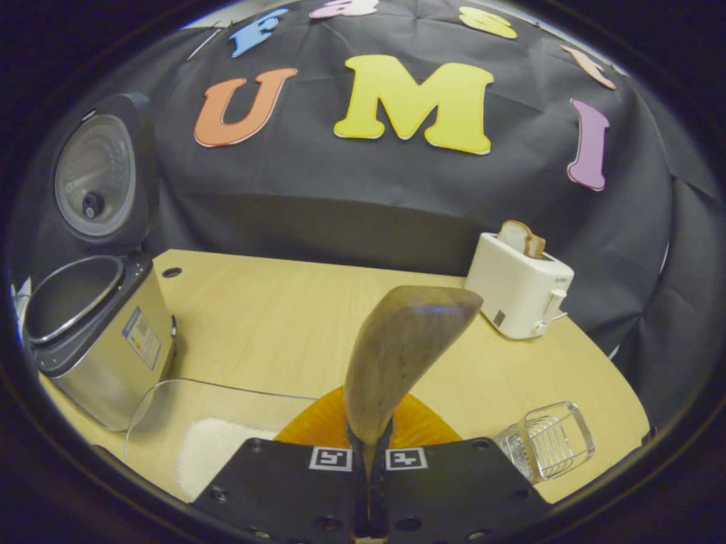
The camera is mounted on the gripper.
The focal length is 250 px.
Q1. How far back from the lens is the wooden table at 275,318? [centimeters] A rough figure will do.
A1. 38 cm

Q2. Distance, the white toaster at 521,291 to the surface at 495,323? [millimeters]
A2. 87 mm

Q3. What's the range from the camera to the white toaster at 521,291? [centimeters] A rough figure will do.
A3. 35 cm

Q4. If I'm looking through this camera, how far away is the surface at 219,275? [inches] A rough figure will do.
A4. 20 in

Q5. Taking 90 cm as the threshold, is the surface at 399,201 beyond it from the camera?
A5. No

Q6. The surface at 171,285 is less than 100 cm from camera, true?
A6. Yes

